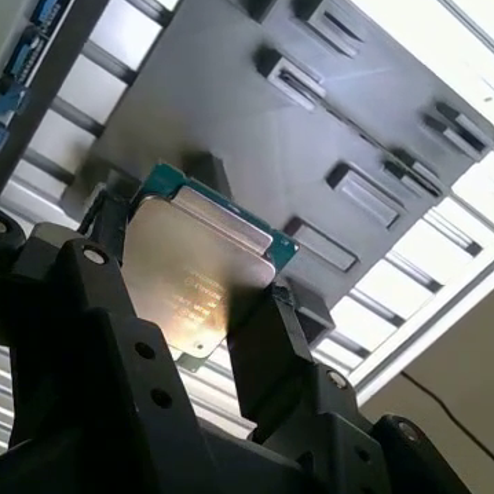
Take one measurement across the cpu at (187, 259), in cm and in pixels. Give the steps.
Physical size ≈ 3.5 cm
Endpoints: (130, 212), (231, 296)
Size in pixels = sqrt((231 - 130)^2 + (296 - 212)^2) = 131 px
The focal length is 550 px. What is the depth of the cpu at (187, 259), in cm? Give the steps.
Distance = focal length * physical size / size in pixels = 550 * 3.5 / 131 = 14.7 cm
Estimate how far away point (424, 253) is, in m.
0.410
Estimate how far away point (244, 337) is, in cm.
14.8
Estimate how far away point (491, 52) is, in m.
0.338
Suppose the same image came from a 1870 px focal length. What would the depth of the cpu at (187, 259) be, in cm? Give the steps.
Distance = focal length * physical size / size in pixels = 1870 * 3.5 / 131 = 50.0 cm
